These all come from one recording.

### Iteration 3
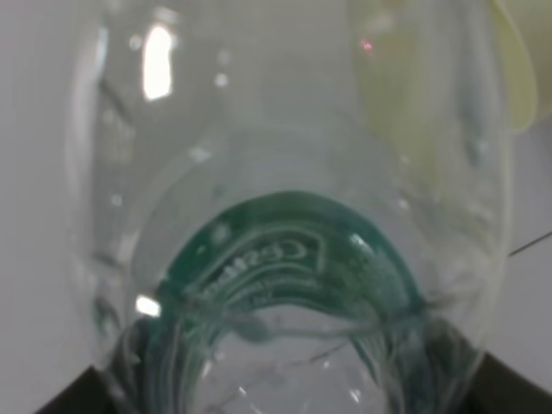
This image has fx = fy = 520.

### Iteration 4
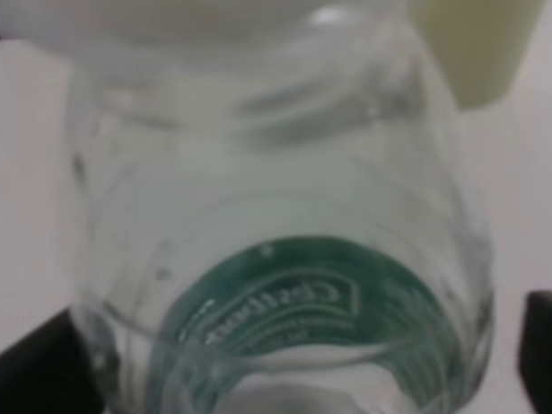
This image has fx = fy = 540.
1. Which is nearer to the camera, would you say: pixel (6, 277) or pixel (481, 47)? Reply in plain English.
The nearer to the camera, of pixel (6, 277) and pixel (481, 47), is pixel (6, 277).
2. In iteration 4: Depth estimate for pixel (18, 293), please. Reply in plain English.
Pixel (18, 293) has a depth from the camera of 18.6 centimetres.
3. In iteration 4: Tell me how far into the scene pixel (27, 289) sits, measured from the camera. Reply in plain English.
The camera is separated from pixel (27, 289) by 18.8 centimetres.
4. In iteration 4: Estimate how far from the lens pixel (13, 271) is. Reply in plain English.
The estimated depth of pixel (13, 271) from the camera is 19.2 centimetres.
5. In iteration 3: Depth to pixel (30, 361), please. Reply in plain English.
Pixel (30, 361) has a depth from the camera of 31.8 centimetres.
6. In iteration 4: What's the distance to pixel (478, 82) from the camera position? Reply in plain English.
As far as I can tell, pixel (478, 82) is 27.4 centimetres from the camera.
